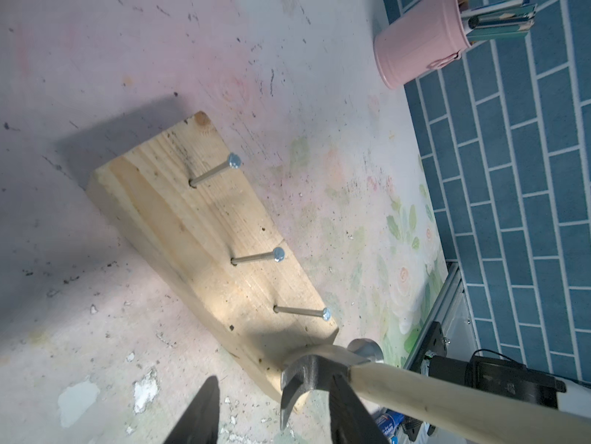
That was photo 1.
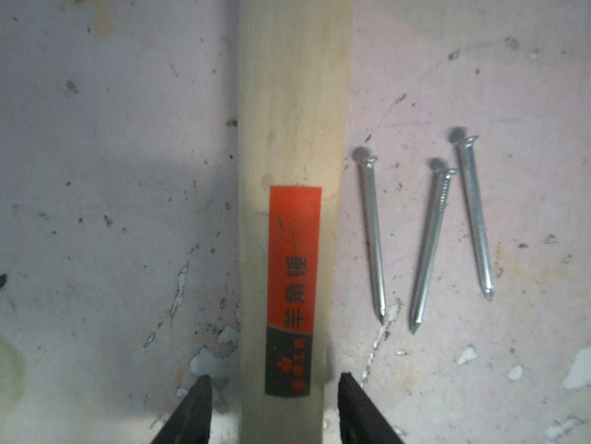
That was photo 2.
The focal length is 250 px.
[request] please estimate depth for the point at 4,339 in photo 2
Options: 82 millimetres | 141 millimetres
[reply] 82 millimetres
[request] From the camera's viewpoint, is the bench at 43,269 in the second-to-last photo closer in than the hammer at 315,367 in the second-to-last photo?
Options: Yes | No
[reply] Yes
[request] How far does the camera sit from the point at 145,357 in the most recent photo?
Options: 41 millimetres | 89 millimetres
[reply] 89 millimetres
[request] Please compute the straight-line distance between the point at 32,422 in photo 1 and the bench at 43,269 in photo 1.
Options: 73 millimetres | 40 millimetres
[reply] 73 millimetres
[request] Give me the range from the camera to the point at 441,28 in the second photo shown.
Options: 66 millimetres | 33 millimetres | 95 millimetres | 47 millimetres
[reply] 95 millimetres
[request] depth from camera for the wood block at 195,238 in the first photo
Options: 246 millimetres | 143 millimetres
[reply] 143 millimetres
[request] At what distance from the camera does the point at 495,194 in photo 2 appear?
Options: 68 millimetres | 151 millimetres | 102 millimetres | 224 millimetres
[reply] 102 millimetres
